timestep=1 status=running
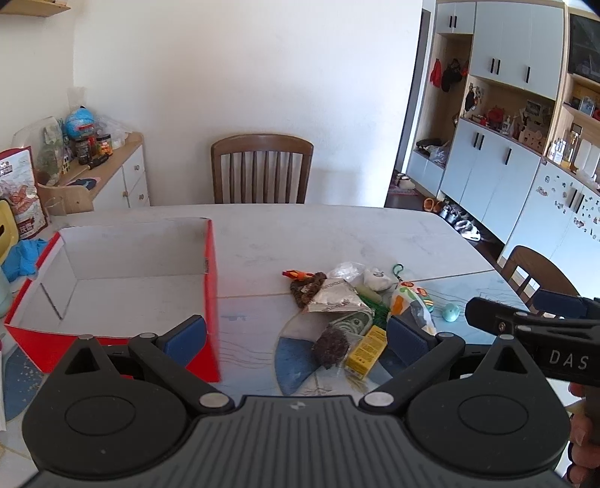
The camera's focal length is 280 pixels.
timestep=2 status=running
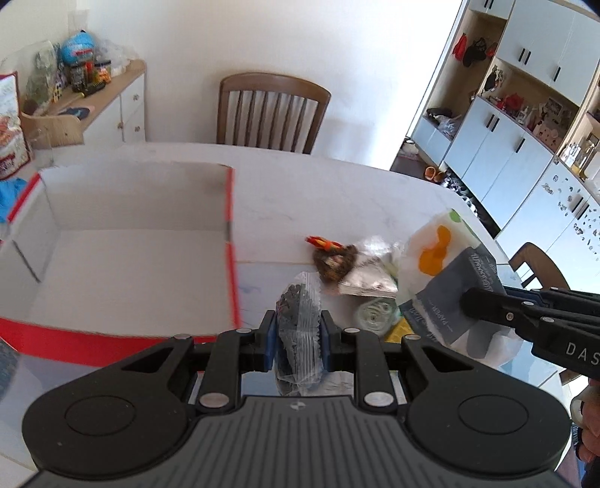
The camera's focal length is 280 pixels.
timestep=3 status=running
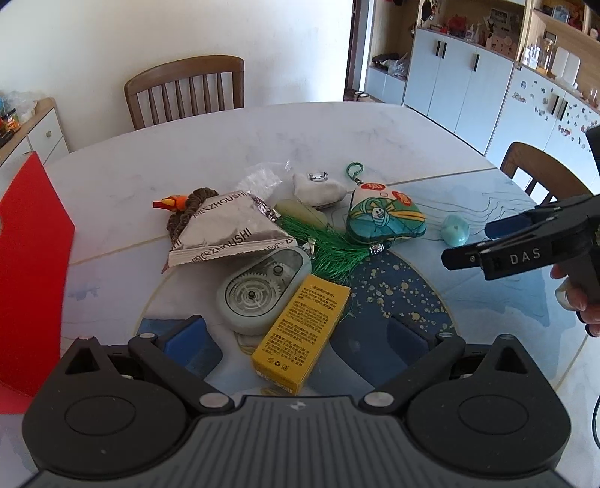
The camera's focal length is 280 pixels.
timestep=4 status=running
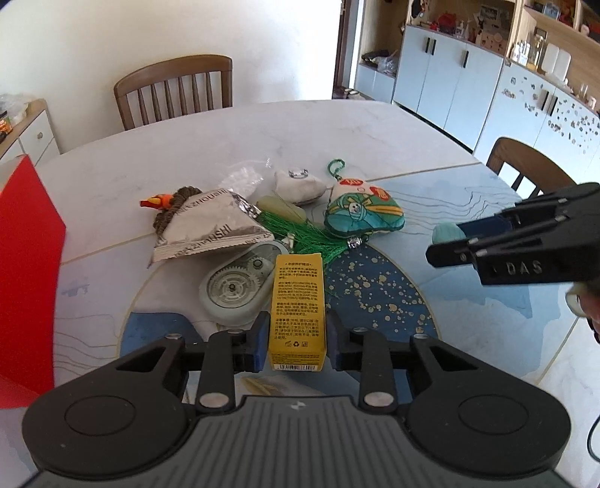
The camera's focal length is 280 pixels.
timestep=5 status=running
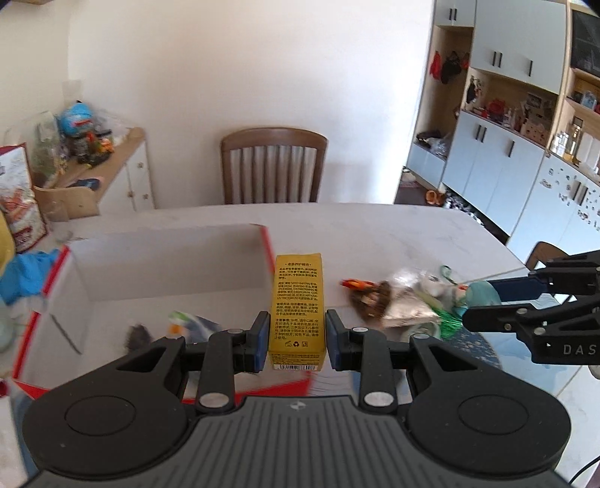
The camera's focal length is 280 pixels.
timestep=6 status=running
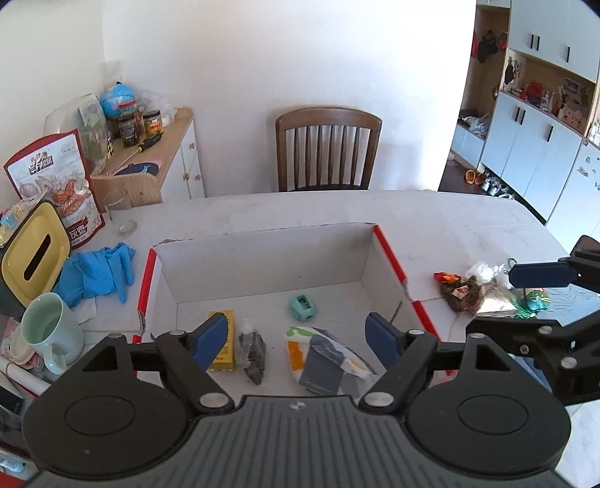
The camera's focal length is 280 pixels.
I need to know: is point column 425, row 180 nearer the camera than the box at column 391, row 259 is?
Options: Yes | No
No
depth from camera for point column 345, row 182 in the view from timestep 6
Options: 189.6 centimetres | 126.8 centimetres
126.8 centimetres
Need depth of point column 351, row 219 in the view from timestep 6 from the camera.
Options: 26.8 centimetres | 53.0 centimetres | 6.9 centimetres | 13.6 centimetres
53.0 centimetres
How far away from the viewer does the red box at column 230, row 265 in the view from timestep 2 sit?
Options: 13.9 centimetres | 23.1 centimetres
23.1 centimetres
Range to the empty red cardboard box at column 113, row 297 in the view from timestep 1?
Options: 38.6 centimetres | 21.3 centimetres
38.6 centimetres
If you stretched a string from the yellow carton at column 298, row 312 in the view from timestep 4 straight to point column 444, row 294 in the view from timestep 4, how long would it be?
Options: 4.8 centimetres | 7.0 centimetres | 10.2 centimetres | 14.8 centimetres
14.8 centimetres
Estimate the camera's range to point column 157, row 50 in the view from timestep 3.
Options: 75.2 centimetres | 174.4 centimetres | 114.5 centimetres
75.2 centimetres
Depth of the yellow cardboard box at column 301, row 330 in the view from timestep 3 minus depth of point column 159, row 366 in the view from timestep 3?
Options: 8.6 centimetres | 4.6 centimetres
8.6 centimetres
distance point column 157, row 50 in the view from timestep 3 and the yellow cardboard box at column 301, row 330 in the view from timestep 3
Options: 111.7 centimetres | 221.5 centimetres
111.7 centimetres
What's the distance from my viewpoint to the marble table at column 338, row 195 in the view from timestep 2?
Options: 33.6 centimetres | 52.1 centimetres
52.1 centimetres
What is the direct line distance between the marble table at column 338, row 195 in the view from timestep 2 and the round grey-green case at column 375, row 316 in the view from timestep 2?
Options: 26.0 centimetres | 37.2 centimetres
26.0 centimetres
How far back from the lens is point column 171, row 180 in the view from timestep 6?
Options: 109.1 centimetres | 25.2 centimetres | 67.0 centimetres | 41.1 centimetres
67.0 centimetres
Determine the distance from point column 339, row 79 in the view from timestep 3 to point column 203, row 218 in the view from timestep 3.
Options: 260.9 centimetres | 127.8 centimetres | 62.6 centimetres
127.8 centimetres
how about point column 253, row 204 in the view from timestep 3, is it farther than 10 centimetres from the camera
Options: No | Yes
Yes
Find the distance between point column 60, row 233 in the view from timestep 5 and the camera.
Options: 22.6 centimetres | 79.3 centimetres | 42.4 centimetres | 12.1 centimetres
42.4 centimetres
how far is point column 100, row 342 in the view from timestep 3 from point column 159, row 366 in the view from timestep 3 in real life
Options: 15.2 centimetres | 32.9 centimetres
15.2 centimetres
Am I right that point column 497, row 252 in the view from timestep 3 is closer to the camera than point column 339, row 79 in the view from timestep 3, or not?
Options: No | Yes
Yes
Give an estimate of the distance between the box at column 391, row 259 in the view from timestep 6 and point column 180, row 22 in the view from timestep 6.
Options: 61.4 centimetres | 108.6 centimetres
108.6 centimetres
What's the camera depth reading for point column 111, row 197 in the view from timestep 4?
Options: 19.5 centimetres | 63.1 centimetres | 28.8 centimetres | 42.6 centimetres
28.8 centimetres
